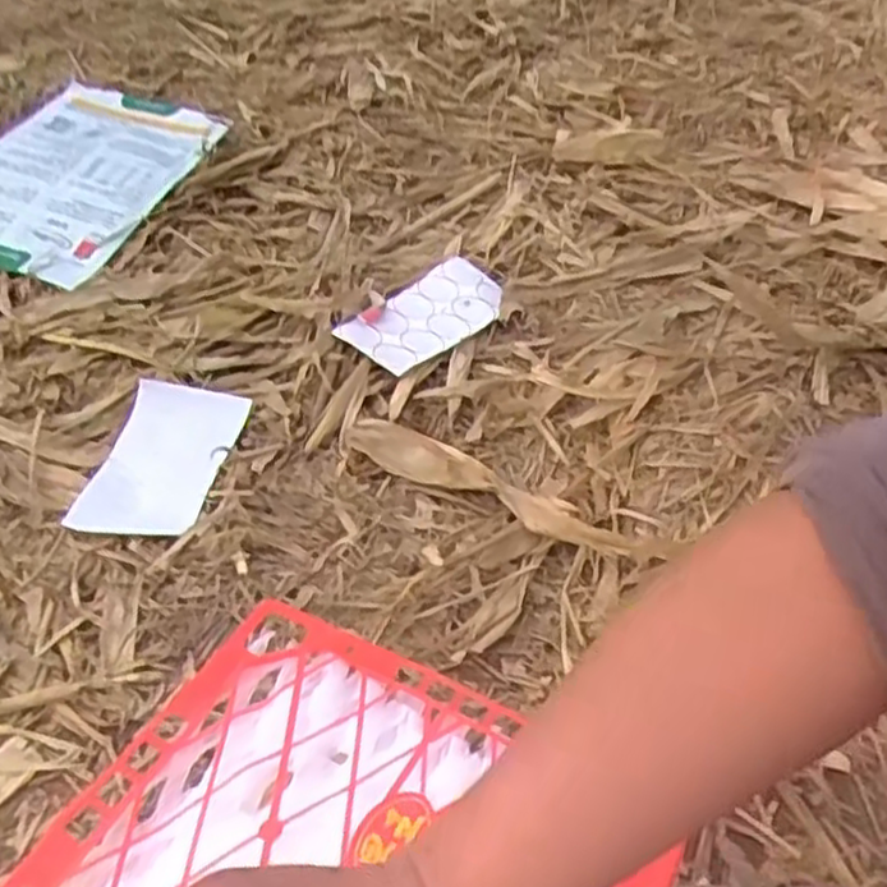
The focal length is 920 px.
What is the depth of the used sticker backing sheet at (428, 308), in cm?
104.3
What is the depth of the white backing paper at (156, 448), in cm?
90.4
